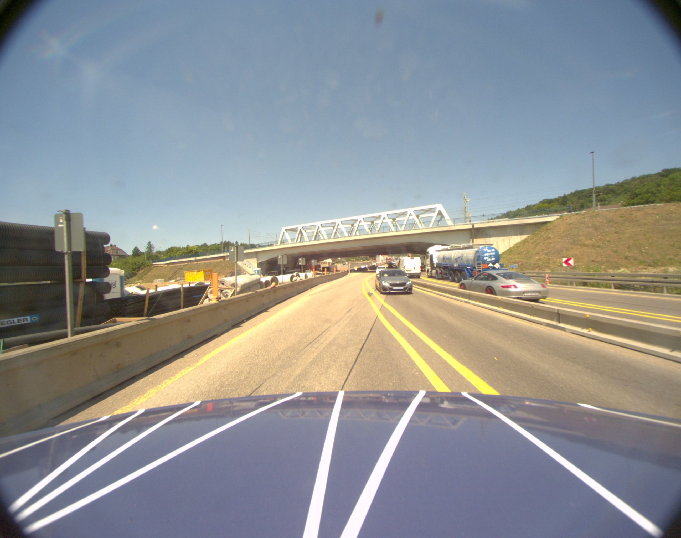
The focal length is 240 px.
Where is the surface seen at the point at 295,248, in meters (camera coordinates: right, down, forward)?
(-11.14, -5.61, 57.48)

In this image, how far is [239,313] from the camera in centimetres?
711

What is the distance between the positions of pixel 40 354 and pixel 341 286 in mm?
17460

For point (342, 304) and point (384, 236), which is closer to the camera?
point (342, 304)

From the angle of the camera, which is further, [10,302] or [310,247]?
[310,247]

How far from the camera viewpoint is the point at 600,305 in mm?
9129

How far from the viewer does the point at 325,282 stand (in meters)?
25.4

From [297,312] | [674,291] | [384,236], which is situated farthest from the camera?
[384,236]

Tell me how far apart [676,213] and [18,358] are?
160ft

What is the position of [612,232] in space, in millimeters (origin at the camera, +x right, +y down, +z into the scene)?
(29531, -4299, 26150)

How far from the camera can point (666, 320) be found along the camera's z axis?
21.8 ft

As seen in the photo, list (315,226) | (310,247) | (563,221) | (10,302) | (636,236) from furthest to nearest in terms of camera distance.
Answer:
(315,226), (310,247), (563,221), (636,236), (10,302)

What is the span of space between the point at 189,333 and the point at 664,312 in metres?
13.7

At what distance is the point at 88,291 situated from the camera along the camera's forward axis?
640 centimetres

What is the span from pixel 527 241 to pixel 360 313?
34693 millimetres

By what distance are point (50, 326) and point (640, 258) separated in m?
38.1

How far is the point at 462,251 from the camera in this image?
2058 centimetres

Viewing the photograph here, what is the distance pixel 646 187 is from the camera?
67.2 metres

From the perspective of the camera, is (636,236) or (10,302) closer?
(10,302)

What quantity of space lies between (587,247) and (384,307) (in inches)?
1114

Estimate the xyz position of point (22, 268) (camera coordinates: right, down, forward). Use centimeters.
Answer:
(-689, -7, 517)

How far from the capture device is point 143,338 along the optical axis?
3.70m

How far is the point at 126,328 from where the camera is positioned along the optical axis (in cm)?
620
